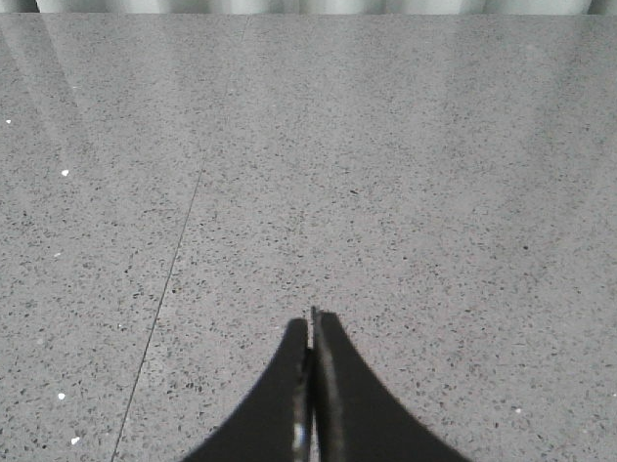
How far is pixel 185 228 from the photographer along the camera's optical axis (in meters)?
0.344

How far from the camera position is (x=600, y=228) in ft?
1.134

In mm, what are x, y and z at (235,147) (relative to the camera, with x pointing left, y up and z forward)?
(64, 72, 415)

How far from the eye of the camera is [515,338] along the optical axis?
280 millimetres

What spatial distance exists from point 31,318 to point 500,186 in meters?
0.338

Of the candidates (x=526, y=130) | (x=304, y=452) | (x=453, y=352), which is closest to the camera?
(x=304, y=452)

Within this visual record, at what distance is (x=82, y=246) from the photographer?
0.332m

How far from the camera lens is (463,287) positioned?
30.6cm

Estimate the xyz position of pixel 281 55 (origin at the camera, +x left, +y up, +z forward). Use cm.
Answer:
(3.1, 20.0, 54.4)

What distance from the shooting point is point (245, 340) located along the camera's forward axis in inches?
10.98

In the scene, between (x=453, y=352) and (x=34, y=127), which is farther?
(x=34, y=127)

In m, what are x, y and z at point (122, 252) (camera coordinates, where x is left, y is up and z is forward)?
(0.126, -0.015, 0.328)

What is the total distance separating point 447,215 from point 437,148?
8.4cm

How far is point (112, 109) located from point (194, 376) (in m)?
0.304

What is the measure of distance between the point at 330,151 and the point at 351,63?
0.167 metres

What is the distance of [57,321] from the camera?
288 millimetres

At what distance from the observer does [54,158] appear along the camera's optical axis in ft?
1.325

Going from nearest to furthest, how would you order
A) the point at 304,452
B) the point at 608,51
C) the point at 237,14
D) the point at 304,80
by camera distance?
the point at 304,452 → the point at 304,80 → the point at 608,51 → the point at 237,14

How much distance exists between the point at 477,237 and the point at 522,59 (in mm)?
302

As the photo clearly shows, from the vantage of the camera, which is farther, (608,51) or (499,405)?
(608,51)

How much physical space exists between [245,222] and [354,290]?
0.098 m

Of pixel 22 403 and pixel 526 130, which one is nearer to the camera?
pixel 22 403

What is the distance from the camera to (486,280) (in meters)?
0.310
